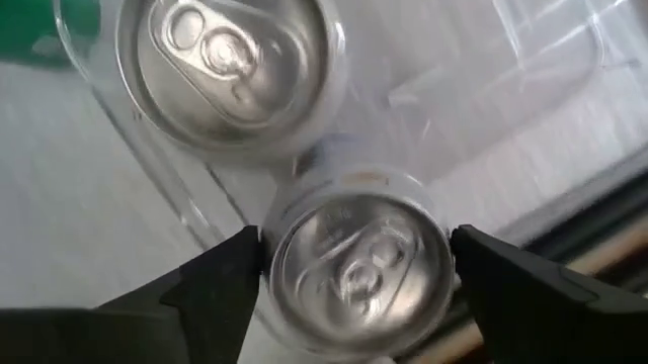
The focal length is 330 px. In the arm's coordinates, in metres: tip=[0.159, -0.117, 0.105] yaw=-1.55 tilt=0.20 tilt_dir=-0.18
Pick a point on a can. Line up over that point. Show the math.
Can: at (360, 266)
Where the gripper would land: (361, 238)
Offset right in the image ≈ -0.002 m
Offset up in the image ≈ -0.002 m
Image right, in the arm's axes = (cos(yaw), sin(yaw)) = (cos(-1.55), sin(-1.55)) = (0.021, -1.000)
Image up, in the arm's axes = (-sin(yaw), cos(yaw)) = (1.000, 0.021)
Move = offset right * image right + offset up * image up = -0.002 * (0.021, -1.000) + (-0.002) * (1.000, 0.021) = (-0.002, 0.002) m
Goal = tip + move = (0.159, -0.117) + (-0.002, 0.002) = (0.157, -0.115) m
Length of the move = sqrt((-0.002)^2 + 0.002^2) = 0.003 m
Already lined up (within 0.02 m)? 0.003 < 0.02, so yes
